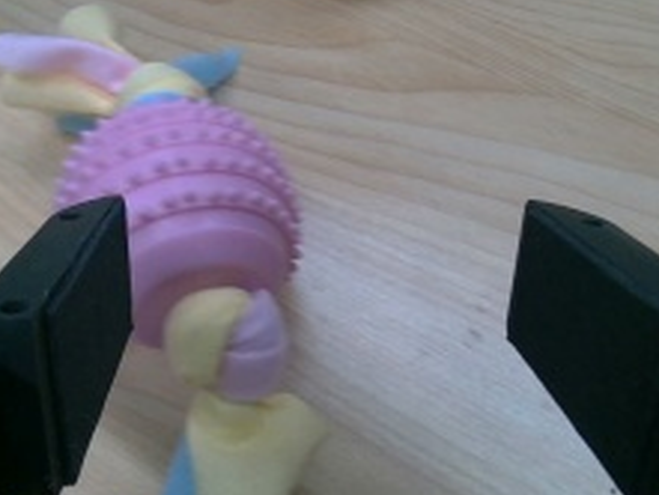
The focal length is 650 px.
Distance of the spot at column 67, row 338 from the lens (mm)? 71mm
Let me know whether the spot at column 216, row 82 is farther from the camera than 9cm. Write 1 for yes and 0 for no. 1
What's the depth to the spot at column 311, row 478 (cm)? 14.9cm
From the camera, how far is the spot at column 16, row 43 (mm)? 168mm
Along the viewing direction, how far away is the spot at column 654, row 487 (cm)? 7.8cm
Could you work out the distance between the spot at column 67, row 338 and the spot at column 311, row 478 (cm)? 9.2cm
